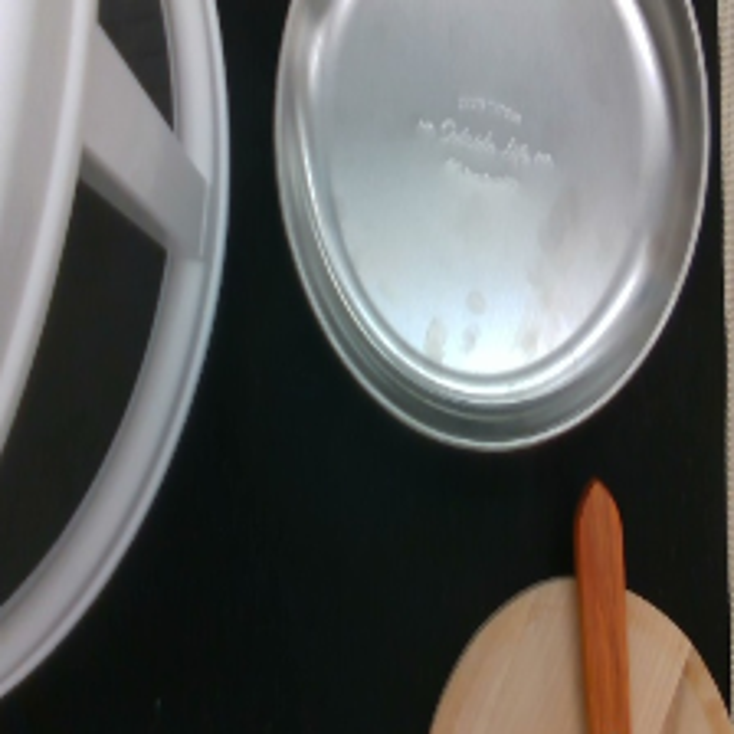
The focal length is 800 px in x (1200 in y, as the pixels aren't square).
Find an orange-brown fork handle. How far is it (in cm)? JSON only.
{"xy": [601, 607], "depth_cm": 30.6}
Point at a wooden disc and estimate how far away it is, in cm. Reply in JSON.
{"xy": [548, 679], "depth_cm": 31.5}
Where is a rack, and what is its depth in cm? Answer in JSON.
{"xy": [155, 329], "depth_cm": 30.0}
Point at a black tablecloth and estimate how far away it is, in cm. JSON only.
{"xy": [329, 558], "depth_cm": 31.8}
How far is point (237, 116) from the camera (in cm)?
32.3
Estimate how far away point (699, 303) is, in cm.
32.3
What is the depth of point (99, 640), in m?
0.32
